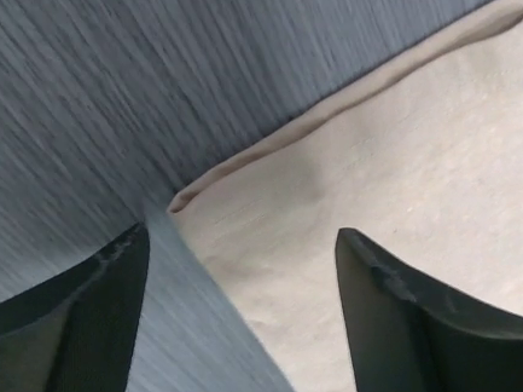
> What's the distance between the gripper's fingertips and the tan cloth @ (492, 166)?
10.7 centimeters
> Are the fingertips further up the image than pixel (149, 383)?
yes
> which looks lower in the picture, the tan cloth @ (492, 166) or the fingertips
the fingertips
